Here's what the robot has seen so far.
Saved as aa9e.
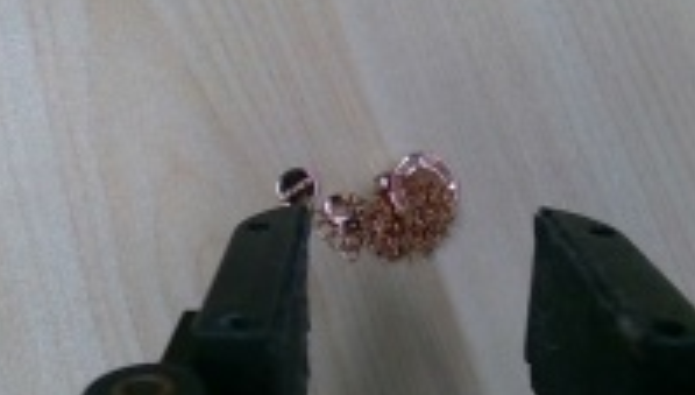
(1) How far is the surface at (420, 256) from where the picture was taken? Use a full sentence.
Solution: In this image, the depth of the surface at (420, 256) is roughly 13.3 centimeters.
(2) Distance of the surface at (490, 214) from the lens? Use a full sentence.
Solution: Seen from the camera, the surface at (490, 214) lies at a depth of 13.4 centimeters.
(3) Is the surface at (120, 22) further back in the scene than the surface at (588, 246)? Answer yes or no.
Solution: Yes
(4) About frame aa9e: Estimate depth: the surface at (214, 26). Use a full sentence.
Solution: The surface at (214, 26) lies at roughly 13.7 centimeters from the camera.
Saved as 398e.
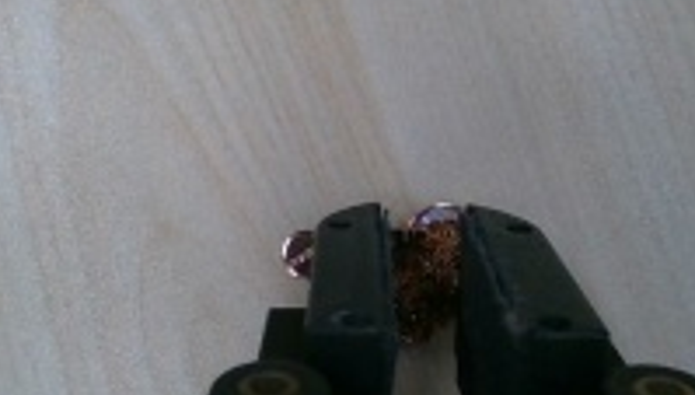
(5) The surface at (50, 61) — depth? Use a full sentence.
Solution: The surface at (50, 61) is at a depth of 11.4 centimeters.
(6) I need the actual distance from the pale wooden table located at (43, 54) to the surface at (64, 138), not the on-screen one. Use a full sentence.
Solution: The direct distance between the pale wooden table located at (43, 54) and the surface at (64, 138) works out to 1.3 centimeters.
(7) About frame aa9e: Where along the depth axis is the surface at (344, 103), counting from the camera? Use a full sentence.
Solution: The photo places the surface at (344, 103) at a depth of 13.6 centimeters.
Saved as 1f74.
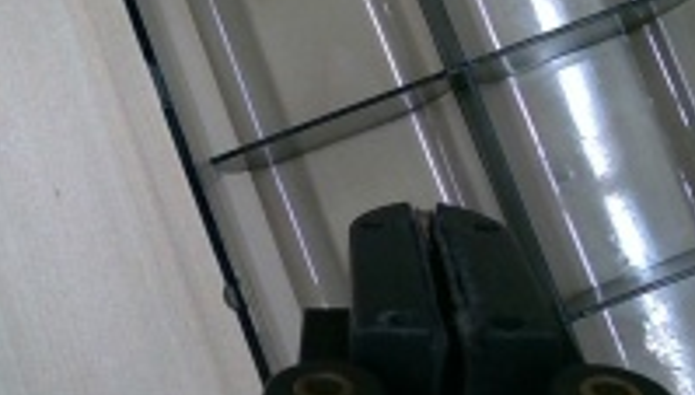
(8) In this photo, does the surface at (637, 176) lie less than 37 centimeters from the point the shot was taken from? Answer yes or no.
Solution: Yes
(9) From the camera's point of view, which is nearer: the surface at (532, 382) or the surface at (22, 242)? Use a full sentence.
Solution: Between the surface at (532, 382) and the surface at (22, 242), the one closer to the camera is the surface at (532, 382).
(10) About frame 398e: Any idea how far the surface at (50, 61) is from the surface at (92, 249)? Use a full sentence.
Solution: The surface at (50, 61) and the surface at (92, 249) sit about 2.9 centimeters from each other.
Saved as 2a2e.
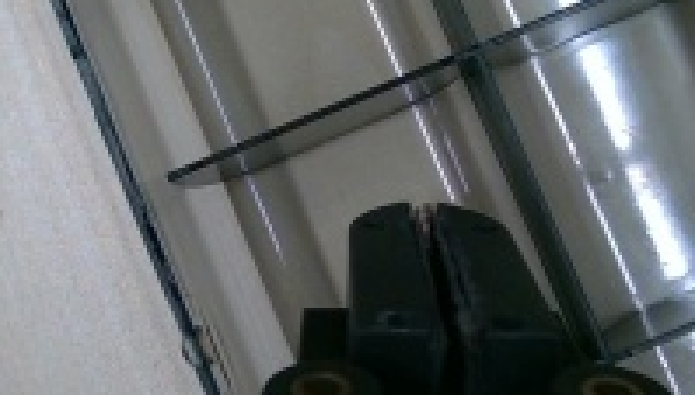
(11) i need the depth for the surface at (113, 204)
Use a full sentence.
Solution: The distance between the camera and the surface at (113, 204) comes out to 16.2 centimeters.
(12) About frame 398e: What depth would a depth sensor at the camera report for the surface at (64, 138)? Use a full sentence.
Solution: Measured from the camera, the surface at (64, 138) is 11.3 centimeters away.
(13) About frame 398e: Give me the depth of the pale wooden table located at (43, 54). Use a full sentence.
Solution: The distance between the lens and the pale wooden table located at (43, 54) is 11.4 centimeters.
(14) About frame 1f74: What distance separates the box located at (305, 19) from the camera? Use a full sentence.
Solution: The camera depth at the box located at (305, 19) is 19.4 centimeters.
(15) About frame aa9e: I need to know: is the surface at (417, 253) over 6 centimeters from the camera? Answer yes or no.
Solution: Yes
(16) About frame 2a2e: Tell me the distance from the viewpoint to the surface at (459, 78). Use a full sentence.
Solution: The surface at (459, 78) has a depth from the camera of 15.9 centimeters.
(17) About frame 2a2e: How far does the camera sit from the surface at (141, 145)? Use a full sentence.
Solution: Relative to the camera, the surface at (141, 145) sits at a depth of 16.3 centimeters.
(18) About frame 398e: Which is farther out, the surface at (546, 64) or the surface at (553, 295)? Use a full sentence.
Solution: Comparing the surface at (553, 295) and the surface at (546, 64), the more distant object is the surface at (546, 64).
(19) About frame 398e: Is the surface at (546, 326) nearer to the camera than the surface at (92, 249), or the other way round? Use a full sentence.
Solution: When the surface at (92, 249) and the surface at (546, 326) are compared by distance to the camera, the closer is the surface at (546, 326).
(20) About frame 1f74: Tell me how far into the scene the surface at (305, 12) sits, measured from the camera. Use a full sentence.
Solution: The depth of the surface at (305, 12) is 19.4 centimeters.
